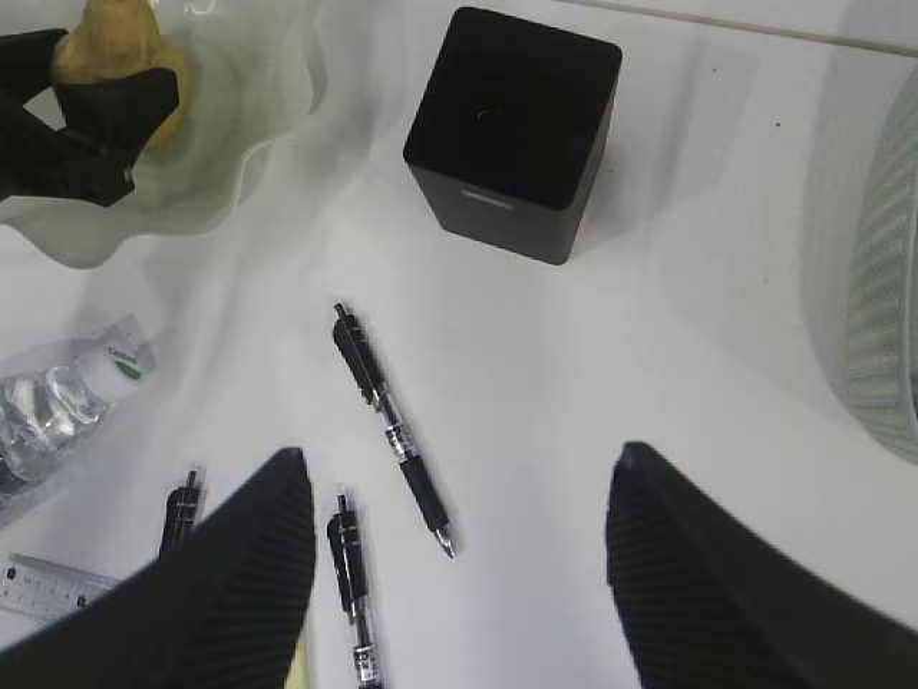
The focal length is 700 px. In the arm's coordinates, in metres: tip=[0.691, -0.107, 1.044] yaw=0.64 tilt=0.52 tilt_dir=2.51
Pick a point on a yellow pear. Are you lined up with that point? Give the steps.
Yellow pear: pixel (116, 43)
Spot straight below the gripper: (526, 396)
Error right in the picture ≈ -0.193 m
Error up in the picture ≈ 0.173 m
Picture right, in the arm's axes = (cos(yaw), sin(yaw)) = (cos(0.64), sin(0.64)) = (0.802, 0.597)
Picture up, in the arm's axes = (-sin(yaw), cos(yaw)) = (-0.597, 0.802)
Move = error right × picture right + error up × picture up = -0.193 × (0.802, 0.597) + 0.173 × (-0.597, 0.802) = (-0.258, 0.024) m
Goal = tip + move = (0.691, -0.107) + (-0.258, 0.024) = (0.433, -0.083) m
Distance to move = √((-0.258)² + 0.024²) = 0.259 m
Lined up (within 0.02 m)? 0.259 ≥ 0.02, so no
